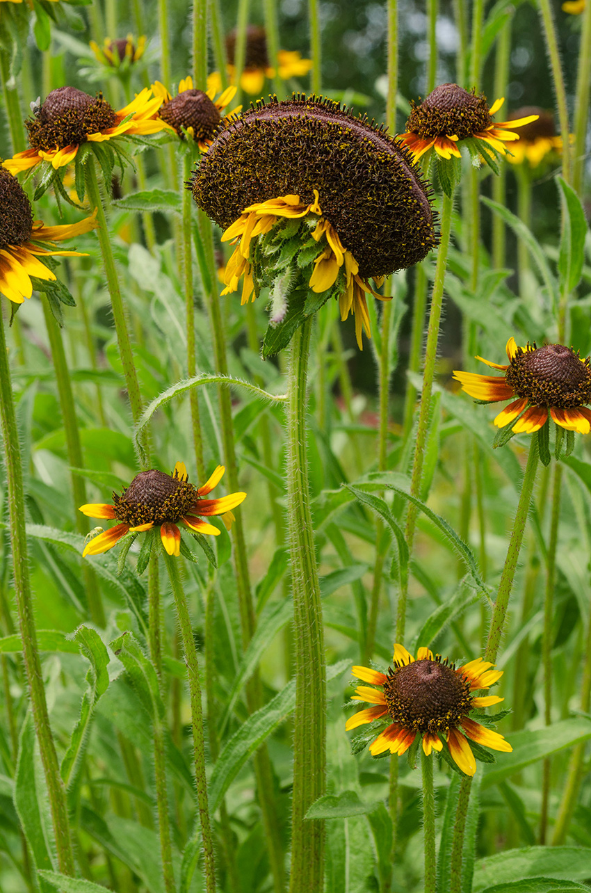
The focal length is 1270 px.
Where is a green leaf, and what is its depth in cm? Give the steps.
Position in the image: (88, 697)
Opposite edges: (67, 786), (97, 633)
Span in pixels = √((97 − 67)² + (786 − 633)²) = 156 px
True span ≈ 4.9 cm
Depth = focal length × true span ÷ span in pixels = 1270 × 4.9 ÷ 156 = 39.9 cm
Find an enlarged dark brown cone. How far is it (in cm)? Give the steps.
Position in the image: (326, 166)
Opposite edges: (215, 138), (433, 220)
Span in pixels = √((433 − 215)² + (220 − 138)²) = 233 px
True span ≈ 6.6 cm
Depth = focal length × true span ÷ span in pixels = 1270 × 6.6 ÷ 233 = 36.0 cm
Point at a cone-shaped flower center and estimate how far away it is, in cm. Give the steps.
Position in the image: (427, 695)
Opposite edges: (384, 689), (471, 703)
Span in pixels = √((471 − 384)² + (703 − 689)²) = 88 px
True span ≈ 2.5 cm
Depth = focal length × true span ÷ span in pixels = 1270 × 2.5 ÷ 88 = 36.1 cm
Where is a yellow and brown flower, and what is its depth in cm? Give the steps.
Position in the image: (162, 508)
Opposite edges: (90, 517), (245, 494)
Span in pixels = √((245 − 90)² + (517 − 494)²) = 157 px
True span ≈ 4.7 cm
Depth = focal length × true span ÷ span in pixels = 1270 × 4.7 ÷ 157 = 38.0 cm
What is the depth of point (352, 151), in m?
0.357
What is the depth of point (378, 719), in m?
0.381
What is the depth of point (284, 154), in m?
0.359
